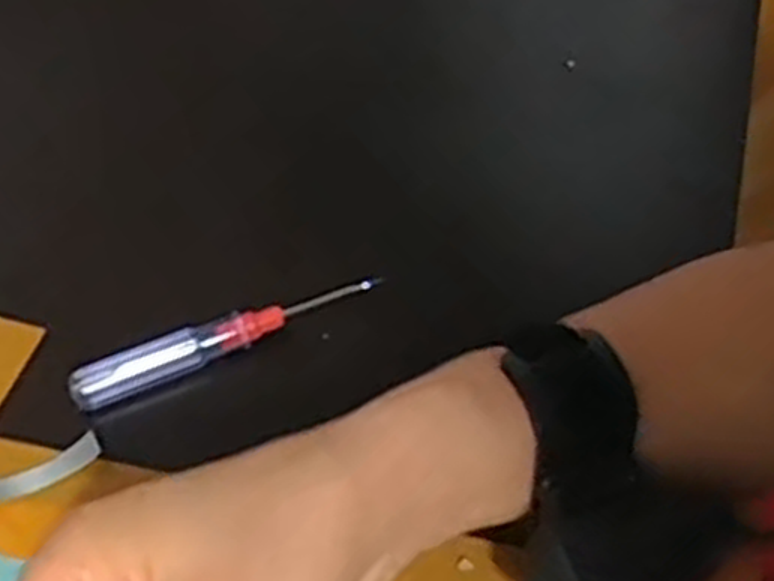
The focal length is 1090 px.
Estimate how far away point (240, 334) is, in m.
0.418
